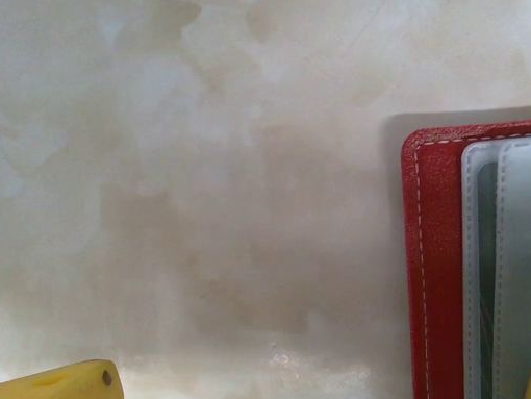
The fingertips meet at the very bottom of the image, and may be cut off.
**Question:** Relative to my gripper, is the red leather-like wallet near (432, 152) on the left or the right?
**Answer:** Right.

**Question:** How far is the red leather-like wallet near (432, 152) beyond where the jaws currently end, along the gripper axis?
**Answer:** 2.3 cm.

